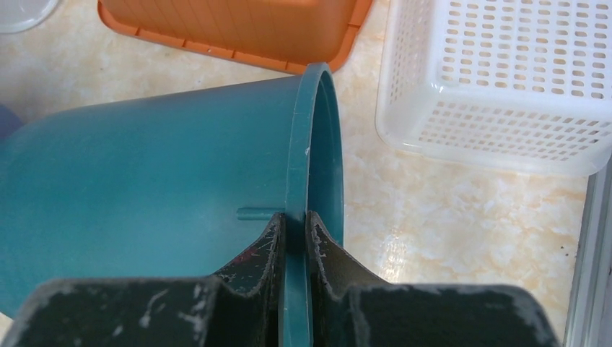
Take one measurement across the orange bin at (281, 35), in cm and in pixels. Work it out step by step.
Physical size ≈ 31.2 cm
Opposite edges: (135, 36), (355, 36)
Size in the image = 355 − 135 = 220 px
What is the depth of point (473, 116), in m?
0.307
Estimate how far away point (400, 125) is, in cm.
36.1
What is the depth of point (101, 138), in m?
0.187
